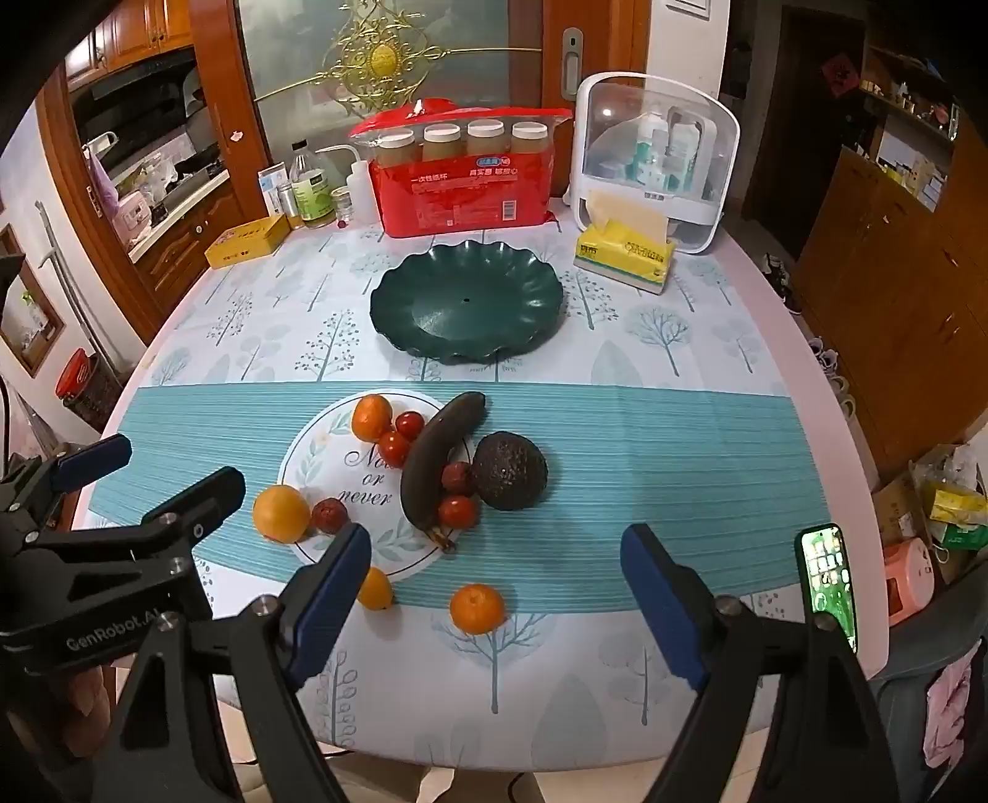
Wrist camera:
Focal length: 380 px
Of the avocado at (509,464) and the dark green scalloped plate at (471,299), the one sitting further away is the dark green scalloped plate.
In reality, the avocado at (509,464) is 0.058 meters wide.
